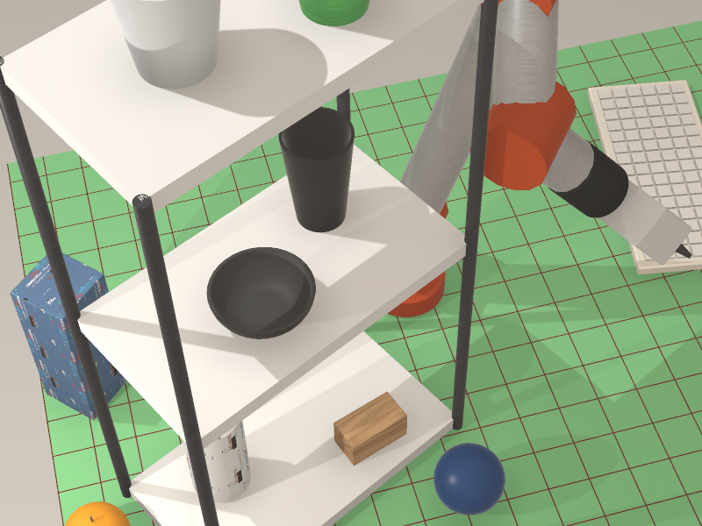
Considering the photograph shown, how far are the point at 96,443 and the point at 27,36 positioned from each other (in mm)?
1564

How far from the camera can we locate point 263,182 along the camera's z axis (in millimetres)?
1711

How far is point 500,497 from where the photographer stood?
55.03 inches

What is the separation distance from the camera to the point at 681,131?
5.665ft

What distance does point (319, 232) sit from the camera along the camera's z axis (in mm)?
1246

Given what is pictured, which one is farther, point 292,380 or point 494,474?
point 494,474

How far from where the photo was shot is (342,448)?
144.6cm

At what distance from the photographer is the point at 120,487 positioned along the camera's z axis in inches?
56.29

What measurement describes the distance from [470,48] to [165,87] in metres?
0.393

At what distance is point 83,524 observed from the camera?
135.6cm

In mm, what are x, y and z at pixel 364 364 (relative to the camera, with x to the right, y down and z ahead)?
(15, 112, 1520)

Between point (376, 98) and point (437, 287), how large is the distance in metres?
0.344

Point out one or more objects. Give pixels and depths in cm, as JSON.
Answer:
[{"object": "bowl", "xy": [261, 292], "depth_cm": 120.1}, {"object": "block", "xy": [370, 428], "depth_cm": 142.4}]

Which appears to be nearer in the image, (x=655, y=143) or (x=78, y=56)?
(x=78, y=56)

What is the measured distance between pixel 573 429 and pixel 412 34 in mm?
646

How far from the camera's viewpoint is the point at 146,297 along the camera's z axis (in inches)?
47.44

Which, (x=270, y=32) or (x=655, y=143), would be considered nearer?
(x=270, y=32)

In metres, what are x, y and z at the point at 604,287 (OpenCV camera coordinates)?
(0.296, 0.028, 1.601)
